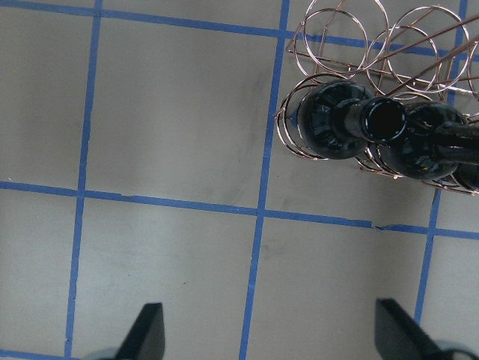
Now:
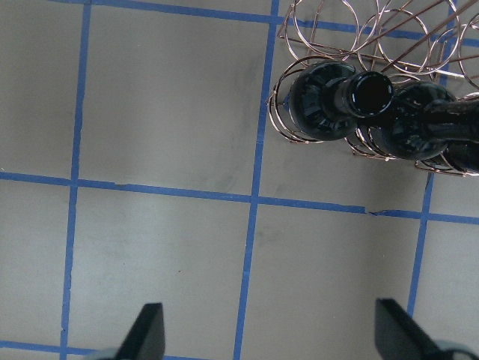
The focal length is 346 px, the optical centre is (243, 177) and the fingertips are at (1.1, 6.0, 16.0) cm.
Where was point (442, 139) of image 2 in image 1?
[453, 161]
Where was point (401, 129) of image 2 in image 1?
[411, 149]
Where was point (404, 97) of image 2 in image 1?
[415, 118]
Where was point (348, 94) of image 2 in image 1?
[361, 119]
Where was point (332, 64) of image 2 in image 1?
[342, 84]
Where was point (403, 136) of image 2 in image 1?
[413, 156]
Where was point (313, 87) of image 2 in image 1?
[323, 106]
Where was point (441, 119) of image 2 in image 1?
[452, 142]
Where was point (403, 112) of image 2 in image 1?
[413, 132]
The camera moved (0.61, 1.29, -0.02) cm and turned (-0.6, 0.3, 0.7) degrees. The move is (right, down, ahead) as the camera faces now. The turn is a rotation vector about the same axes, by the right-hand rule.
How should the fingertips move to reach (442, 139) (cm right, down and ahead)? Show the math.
Same point in image 1: (453, 161)
Lens distortion: small
Without the rotation = (453, 161) rotated by (0.6, -0.3, -0.7) degrees = (450, 155)
Parallax in y = 155 − 139 = 16 px
Pixels from centre = 155 − 177 = -22 px
Depth = (focal length × move down − pixels from centre × move ahead) / parallax = (346 × 1.29 − (-22) × (-0.02)) / 16 = (446.34 − 0.44) / 16 = 445.9 / 16 = 27.9 cm
Right of the camera = (x − centre x) × depth / focal length = (442 − 243) × 27.9 / 346 = 16.0 cm
Down from the camera = (y − centre y) × depth / focal length = (139 − 177) × 27.9 / 346 = -3.1 cm
Offset = (right, down, depth) − fingertips = (16.0, -3.1, 27.9) − (1.1, 6.0, 16.0) = (14.9, -9.1, 11.9) cm
Between the fingers? no
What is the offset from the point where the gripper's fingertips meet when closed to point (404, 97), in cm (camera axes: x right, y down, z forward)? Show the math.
Same point in image 1: (415, 118)
Lens distortion: small
Without the rotation = (415, 118) rotated by (0.6, -0.3, -0.7) degrees = (412, 112)
Parallax in y = 112 − 97 = 15 px
Pixels from centre = 112 − 177 = -65 px
Depth = (focal length × move down − pixels from centre × move ahead) / parallax = (346 × 1.29 − (-65) × (-0.02)) / 15 = (446.34 − 1.3) / 15 = 445.04 / 15 = 29.7 cm
Right of the camera = (x − centre x) × depth / focal length = (404 − 243) × 29.7 / 346 = 13.8 cm
Down from the camera = (y − centre y) × depth / focal length = (97 − 177) × 29.7 / 346 = -6.9 cm
Offset = (right, down, depth) − fingertips = (13.8, -6.9, 29.7) − (1.1, 6.0, 16.0) = (12.7, -12.9, 13.7) cm
Between the fingers? no
